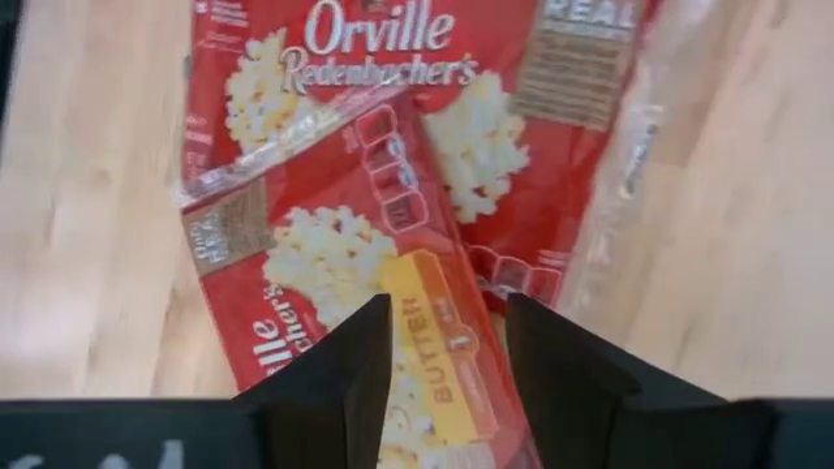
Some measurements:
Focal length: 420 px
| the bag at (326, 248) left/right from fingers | 1.6 in to the left |
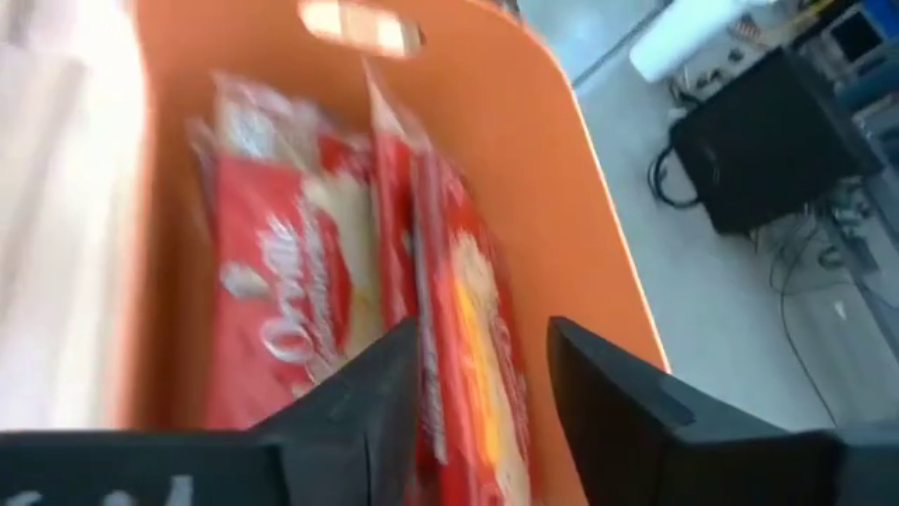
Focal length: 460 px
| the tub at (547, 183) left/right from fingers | 1.5 in to the right |
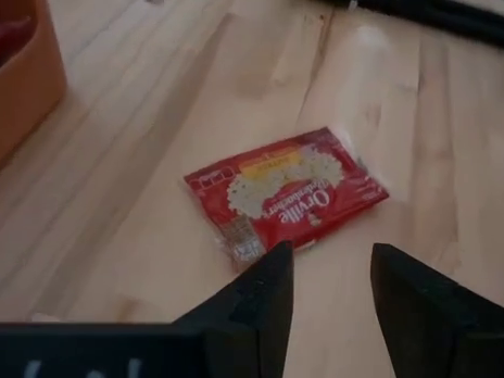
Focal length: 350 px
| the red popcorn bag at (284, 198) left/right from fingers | 1.2 in to the left |
